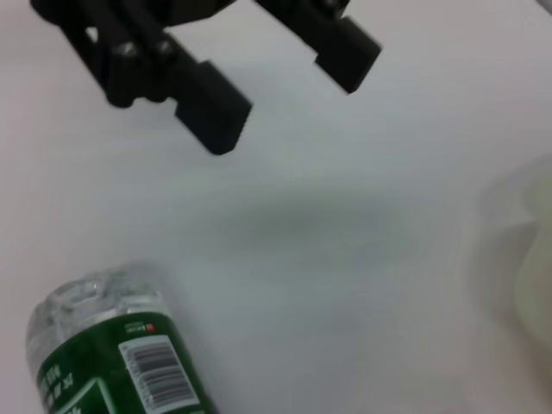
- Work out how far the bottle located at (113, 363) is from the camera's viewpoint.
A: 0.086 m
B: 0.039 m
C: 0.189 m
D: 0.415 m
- C: 0.189 m
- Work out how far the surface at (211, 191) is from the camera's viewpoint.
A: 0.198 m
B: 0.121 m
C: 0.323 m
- C: 0.323 m
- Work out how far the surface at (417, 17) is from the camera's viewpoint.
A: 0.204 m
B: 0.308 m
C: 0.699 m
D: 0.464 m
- D: 0.464 m
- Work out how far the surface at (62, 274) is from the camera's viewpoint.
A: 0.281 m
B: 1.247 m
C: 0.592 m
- A: 0.281 m
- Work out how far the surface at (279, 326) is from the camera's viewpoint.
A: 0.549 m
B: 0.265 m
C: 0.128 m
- B: 0.265 m
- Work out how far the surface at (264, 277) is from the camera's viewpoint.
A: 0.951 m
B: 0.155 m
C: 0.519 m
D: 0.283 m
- D: 0.283 m
